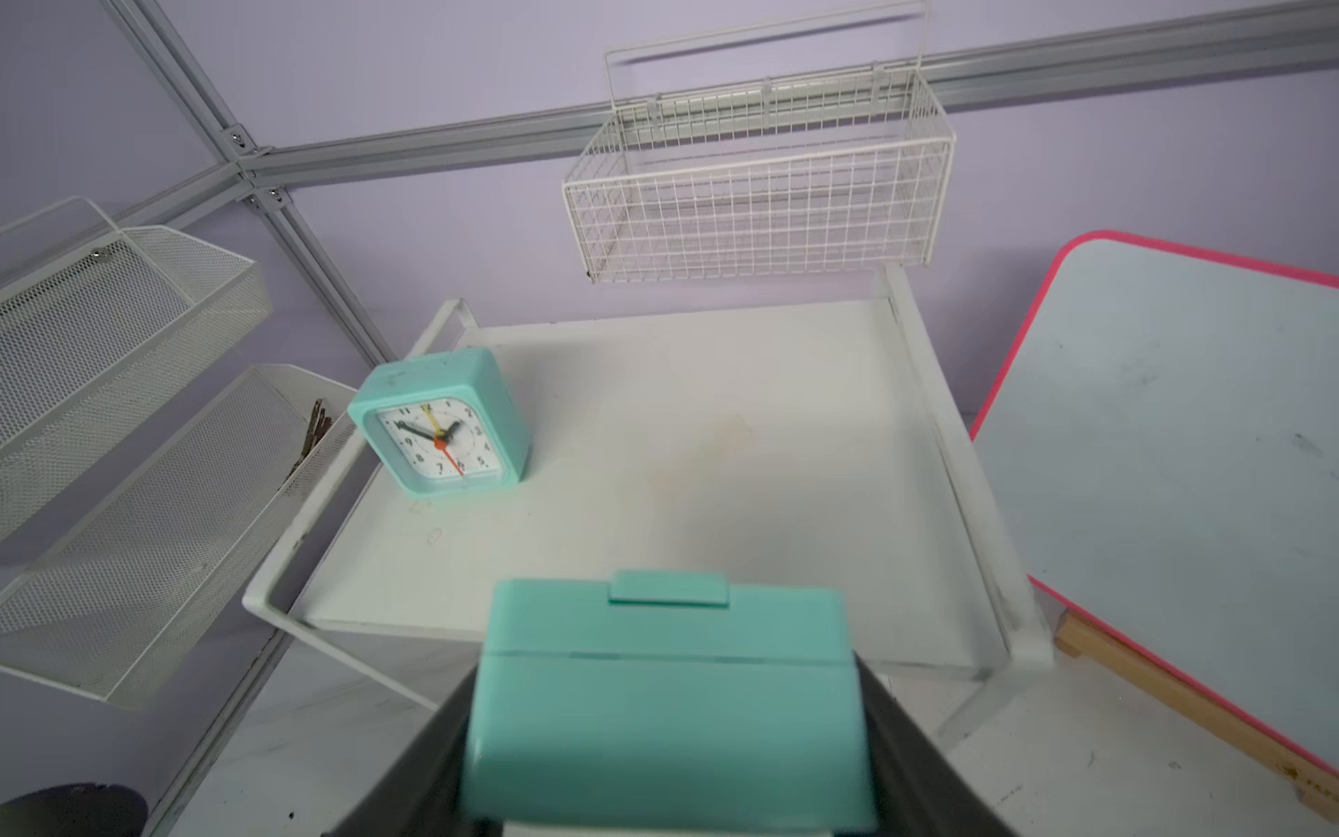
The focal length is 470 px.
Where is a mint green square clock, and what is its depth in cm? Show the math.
Position in the image: (668, 696)
Edges: (474, 694), (862, 708)
Span in the image = √((862 − 474)² + (708 − 694)²) = 388 px
Physical span ≈ 5.5 cm
Distance from the camera = focal length × physical span ÷ span in the image = 470 × 5.5 ÷ 388 = 6.7 cm
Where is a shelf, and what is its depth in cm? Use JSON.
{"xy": [723, 448], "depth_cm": 23.1}
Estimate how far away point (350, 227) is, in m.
0.626
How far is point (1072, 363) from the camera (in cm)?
36.5
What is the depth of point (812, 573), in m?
0.184
